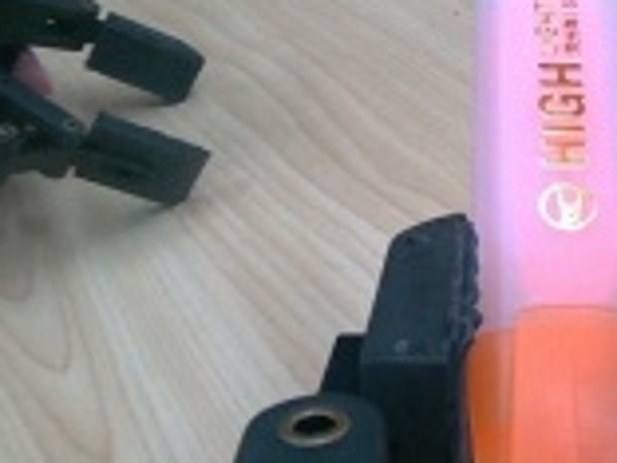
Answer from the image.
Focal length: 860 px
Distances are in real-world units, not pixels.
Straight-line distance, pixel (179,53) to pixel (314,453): 0.315 m.
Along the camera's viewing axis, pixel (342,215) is 0.304 m out.
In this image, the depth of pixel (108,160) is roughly 0.306 m.
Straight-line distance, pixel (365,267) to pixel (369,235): 0.015 m.
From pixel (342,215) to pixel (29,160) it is 0.099 m.
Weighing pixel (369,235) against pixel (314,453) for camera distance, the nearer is pixel (314,453).
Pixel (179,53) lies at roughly 0.365 m from the camera.
